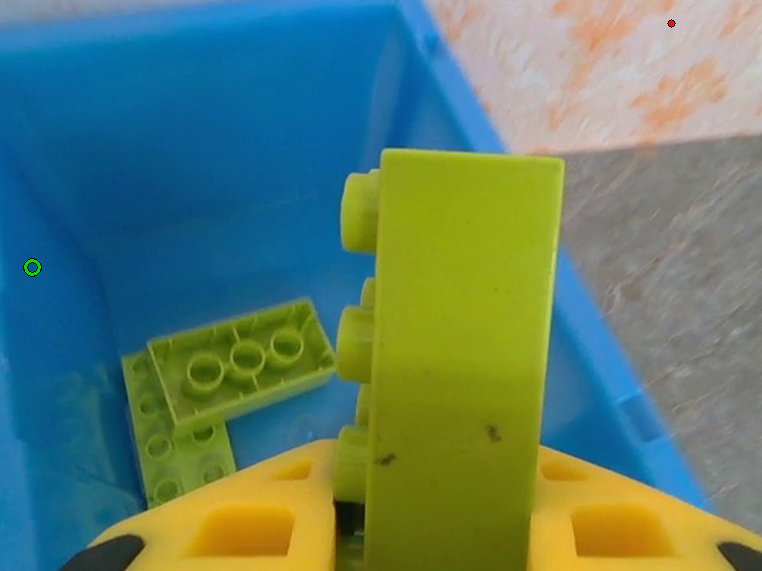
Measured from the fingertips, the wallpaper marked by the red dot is 26 centimetres away.
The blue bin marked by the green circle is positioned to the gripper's left.
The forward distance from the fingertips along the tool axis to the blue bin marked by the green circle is 8 centimetres.
